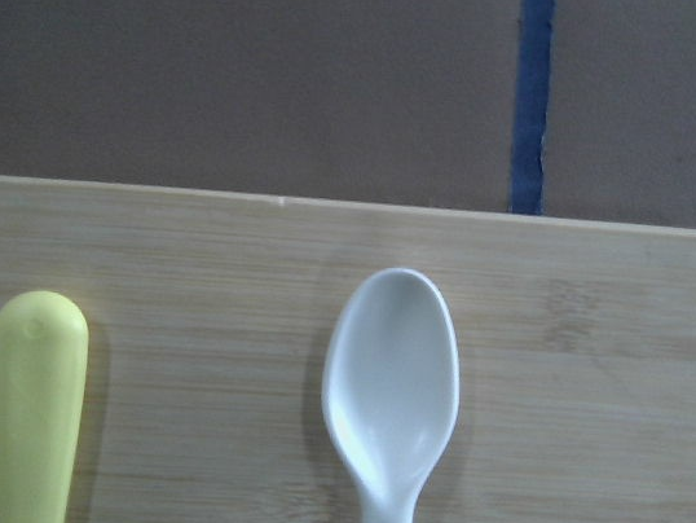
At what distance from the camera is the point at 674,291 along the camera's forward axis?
161mm

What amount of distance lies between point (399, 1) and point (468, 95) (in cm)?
3.2

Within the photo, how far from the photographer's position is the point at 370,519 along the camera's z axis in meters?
0.142

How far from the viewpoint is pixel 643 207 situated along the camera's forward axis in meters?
0.174

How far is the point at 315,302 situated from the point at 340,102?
0.057 meters

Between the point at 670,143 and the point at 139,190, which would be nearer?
the point at 139,190

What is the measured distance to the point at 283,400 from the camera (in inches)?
6.06

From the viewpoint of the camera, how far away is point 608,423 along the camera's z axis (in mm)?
160

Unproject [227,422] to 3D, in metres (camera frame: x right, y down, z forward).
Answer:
(-0.031, 0.041, 0.153)

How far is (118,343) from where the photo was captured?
0.493 ft

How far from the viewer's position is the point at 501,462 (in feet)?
0.518

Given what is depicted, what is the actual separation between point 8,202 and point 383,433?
0.109m

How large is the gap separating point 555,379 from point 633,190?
0.196ft

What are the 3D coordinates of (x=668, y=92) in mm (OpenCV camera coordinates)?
(92, -48, 175)

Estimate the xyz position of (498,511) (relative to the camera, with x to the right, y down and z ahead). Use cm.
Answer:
(3.9, 6.6, 15.8)

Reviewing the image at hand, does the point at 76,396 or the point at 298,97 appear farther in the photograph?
the point at 298,97

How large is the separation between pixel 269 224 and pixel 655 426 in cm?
11.4

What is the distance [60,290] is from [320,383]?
2.74 inches

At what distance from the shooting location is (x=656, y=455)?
0.160 m

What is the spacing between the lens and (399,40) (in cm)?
17.0
